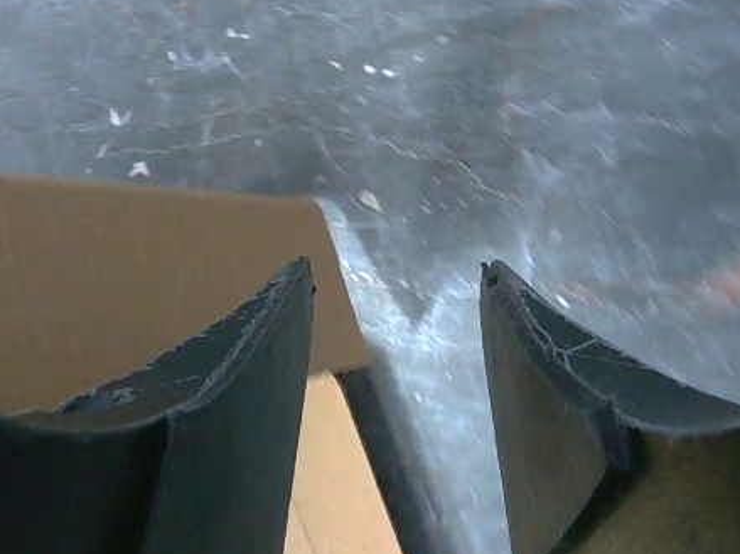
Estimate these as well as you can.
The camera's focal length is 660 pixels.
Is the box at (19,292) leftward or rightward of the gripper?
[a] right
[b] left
[b] left
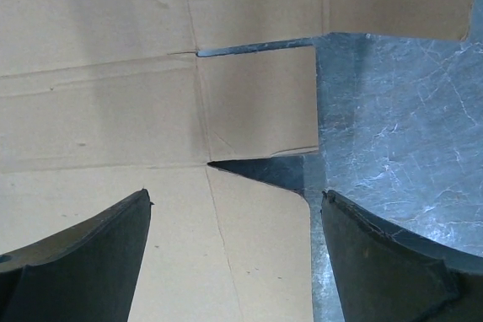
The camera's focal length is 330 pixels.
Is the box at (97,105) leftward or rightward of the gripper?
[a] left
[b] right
[a] left
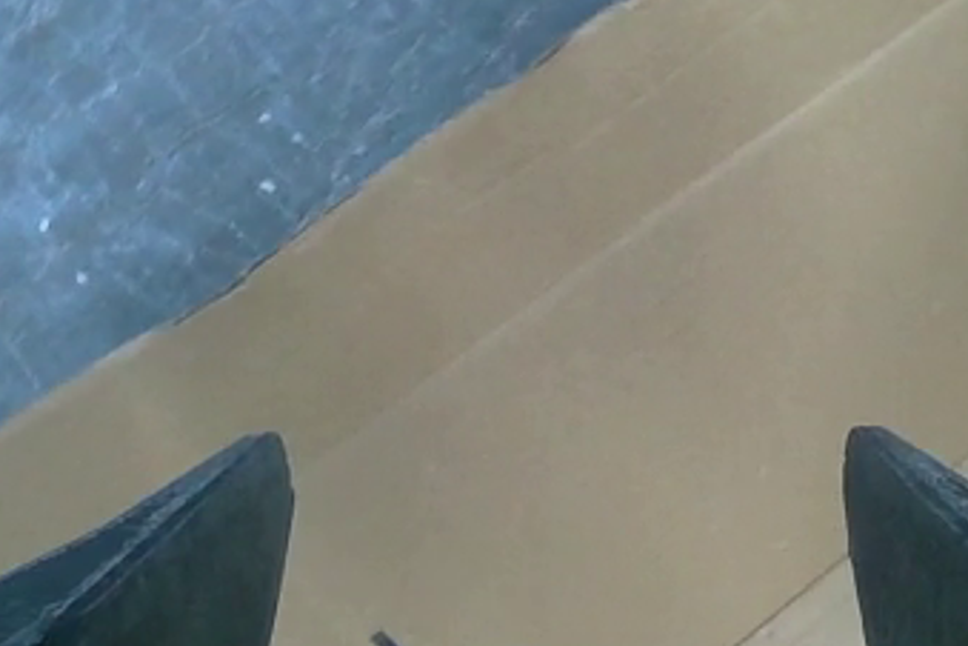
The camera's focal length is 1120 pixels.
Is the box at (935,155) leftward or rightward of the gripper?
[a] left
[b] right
[b] right
